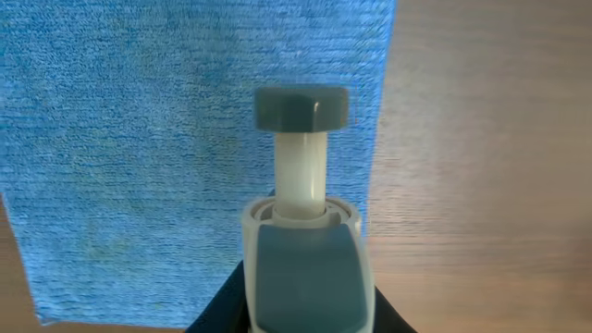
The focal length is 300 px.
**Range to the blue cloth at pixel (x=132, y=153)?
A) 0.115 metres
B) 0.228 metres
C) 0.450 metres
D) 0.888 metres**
B

